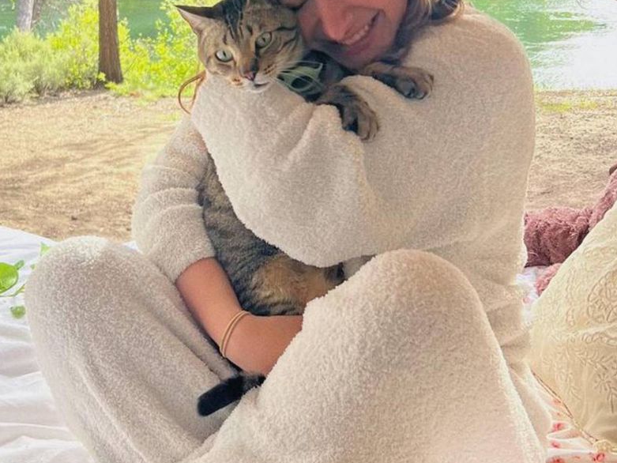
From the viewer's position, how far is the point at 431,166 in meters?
1.24

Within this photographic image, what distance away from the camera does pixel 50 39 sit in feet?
9.13

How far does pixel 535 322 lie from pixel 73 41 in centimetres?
170

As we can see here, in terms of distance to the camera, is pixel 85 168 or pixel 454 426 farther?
pixel 85 168

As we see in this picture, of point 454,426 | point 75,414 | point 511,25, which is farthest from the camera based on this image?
point 511,25

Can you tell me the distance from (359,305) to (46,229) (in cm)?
200

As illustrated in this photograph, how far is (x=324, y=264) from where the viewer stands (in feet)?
4.08

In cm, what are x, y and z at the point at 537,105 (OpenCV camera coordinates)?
(65, -36, 279)

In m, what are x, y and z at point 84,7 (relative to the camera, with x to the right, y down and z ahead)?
(-0.64, -0.64, 2.79)

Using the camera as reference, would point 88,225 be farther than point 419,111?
Yes

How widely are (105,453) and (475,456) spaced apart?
1.64 ft

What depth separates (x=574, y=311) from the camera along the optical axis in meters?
1.56

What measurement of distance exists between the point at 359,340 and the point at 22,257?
130cm

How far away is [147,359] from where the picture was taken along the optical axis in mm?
1285

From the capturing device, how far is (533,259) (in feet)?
6.94

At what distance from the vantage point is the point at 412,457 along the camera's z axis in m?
1.10

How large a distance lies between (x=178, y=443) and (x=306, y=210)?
343mm

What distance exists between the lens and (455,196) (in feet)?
4.11

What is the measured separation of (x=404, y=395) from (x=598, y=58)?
1.87m

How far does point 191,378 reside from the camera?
129cm

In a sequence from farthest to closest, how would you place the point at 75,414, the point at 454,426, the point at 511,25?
the point at 511,25
the point at 75,414
the point at 454,426

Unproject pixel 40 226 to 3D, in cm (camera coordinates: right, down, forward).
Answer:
(-79, -1, 290)

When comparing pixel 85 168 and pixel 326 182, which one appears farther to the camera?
pixel 85 168
